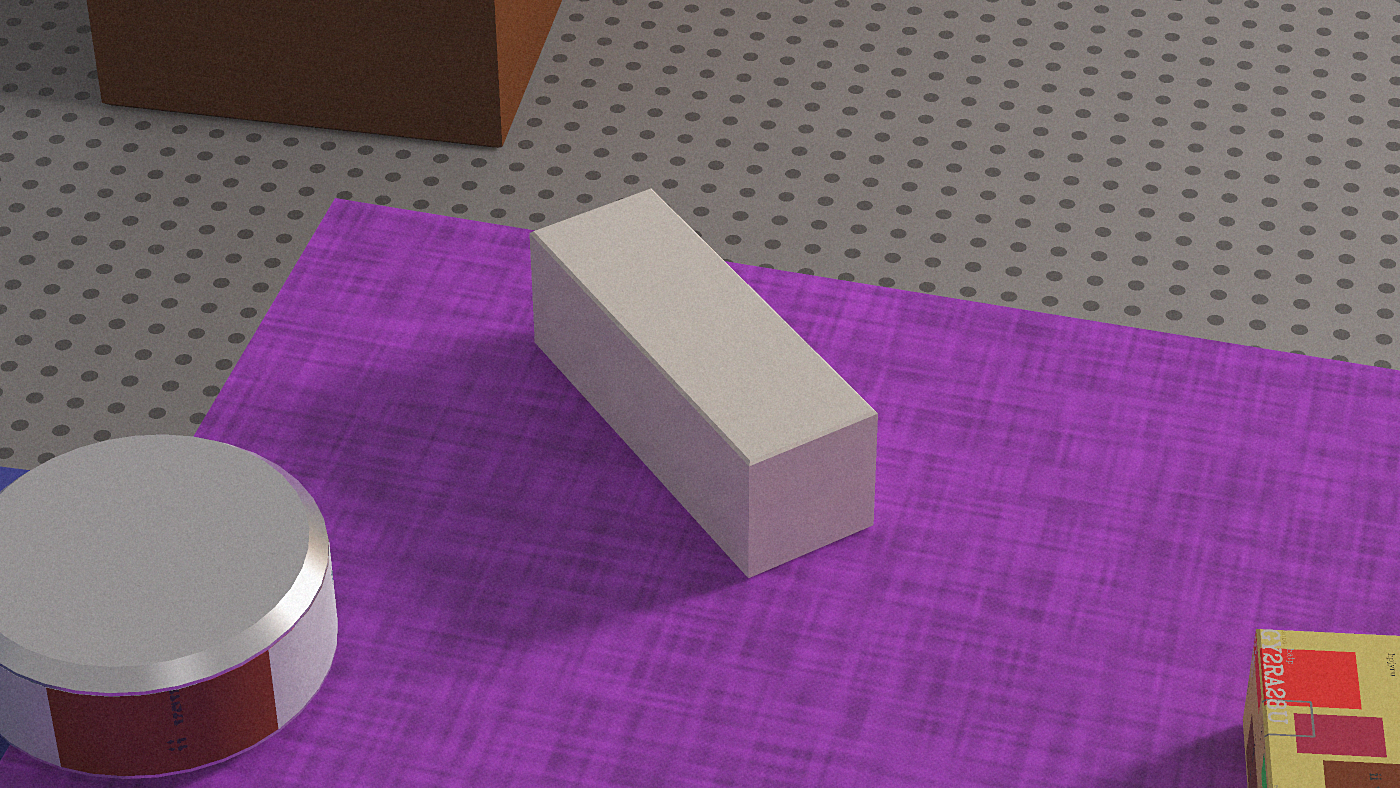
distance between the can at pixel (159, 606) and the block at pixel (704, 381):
14.2 cm
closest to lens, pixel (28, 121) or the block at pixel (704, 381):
The block at pixel (704, 381)
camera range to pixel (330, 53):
201.3 cm
